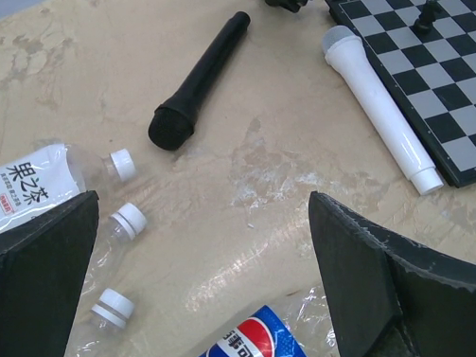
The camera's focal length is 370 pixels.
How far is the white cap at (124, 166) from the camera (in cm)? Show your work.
Real size: about 3.1 cm
Endpoints: (118, 151), (130, 179)
Size in the image = sqrt((130 - 118)^2 + (179 - 151)^2) = 30 px
Depth = focal length * real size / size in the image = 370 * 3.1 / 30 = 38.2 cm
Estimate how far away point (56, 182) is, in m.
0.321
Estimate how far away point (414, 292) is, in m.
0.070
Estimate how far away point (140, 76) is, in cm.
48.3
